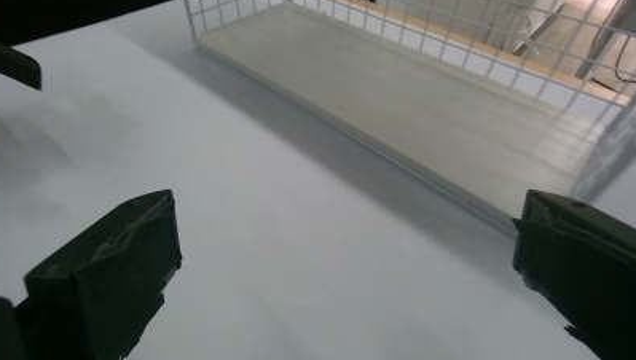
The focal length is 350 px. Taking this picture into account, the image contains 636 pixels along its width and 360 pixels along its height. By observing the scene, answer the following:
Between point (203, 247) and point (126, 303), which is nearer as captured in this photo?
point (126, 303)

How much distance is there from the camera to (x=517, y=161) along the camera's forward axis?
0.872ft

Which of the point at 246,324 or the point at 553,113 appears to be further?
the point at 553,113

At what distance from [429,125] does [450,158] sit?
0.133ft

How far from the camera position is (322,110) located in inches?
11.95

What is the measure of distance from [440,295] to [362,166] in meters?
0.114

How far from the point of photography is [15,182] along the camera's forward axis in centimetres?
26.2

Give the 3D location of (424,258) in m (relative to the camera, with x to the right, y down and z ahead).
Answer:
(0.069, 0.051, 0.224)

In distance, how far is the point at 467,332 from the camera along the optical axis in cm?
19.3

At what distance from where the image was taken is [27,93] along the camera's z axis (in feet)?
1.107

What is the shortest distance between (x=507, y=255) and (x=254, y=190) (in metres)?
0.180

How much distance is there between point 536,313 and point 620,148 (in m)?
0.101

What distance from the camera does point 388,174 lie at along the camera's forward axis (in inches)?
10.76

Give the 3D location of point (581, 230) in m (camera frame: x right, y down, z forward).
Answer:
(0.055, 0.010, 0.072)

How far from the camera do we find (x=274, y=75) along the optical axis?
0.337m

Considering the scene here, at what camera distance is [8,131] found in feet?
0.985

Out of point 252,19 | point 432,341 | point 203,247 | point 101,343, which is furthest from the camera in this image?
point 252,19

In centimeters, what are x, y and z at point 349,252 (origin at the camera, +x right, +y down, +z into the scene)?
(2.1, 4.7, 22.7)

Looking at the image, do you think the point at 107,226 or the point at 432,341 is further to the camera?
the point at 432,341

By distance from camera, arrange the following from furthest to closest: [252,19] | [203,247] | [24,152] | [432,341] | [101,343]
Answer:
[252,19]
[24,152]
[203,247]
[432,341]
[101,343]

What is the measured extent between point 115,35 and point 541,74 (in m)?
0.495

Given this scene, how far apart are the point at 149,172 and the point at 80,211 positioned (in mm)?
53

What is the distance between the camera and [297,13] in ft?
1.426
